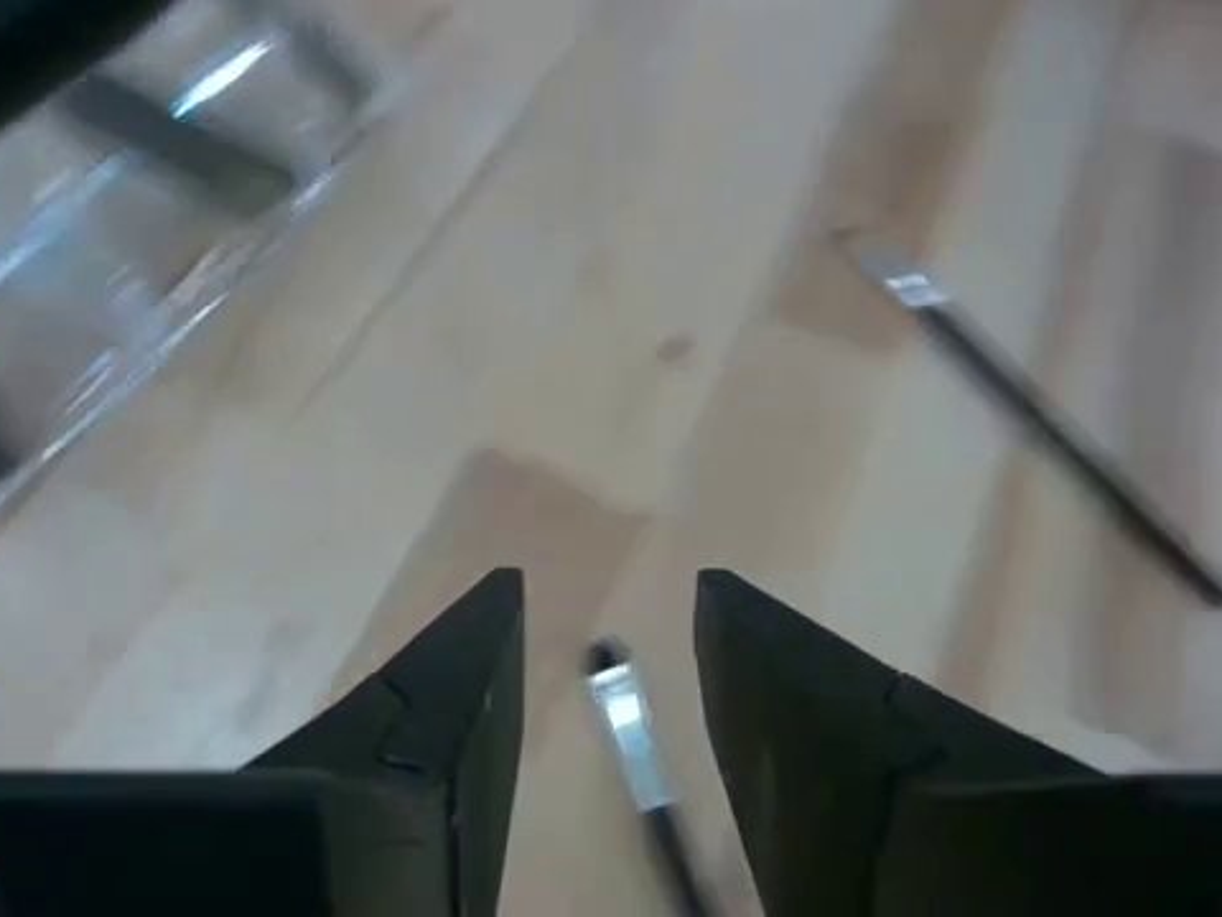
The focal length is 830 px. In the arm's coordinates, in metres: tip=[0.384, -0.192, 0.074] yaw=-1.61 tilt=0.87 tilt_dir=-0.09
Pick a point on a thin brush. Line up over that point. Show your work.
Thin brush: pixel (630, 750)
Where the gripper would land: (564, 742)
Offset right in the image: about 0.015 m
Offset up in the image: about -0.002 m
Image right, in the arm's axes = (cos(yaw), sin(yaw)) = (cos(-1.61), sin(-1.61)) = (-0.039, -0.999)
Image up, in the arm's axes = (-sin(yaw), cos(yaw)) = (0.999, -0.039)
Move = offset right * image right + offset up * image up = 0.015 * (-0.039, -0.999) + (-0.002) * (0.999, -0.039) = (-0.003, -0.015) m
Target = tip + move = (0.384, -0.192) + (-0.003, -0.015) = (0.381, -0.207) m
Length of the move = sqrt((-0.003)^2 + (-0.015)^2) = 0.015 m
Lined up before moving (within 0.02 m)? 0.015 < 0.02, so yes
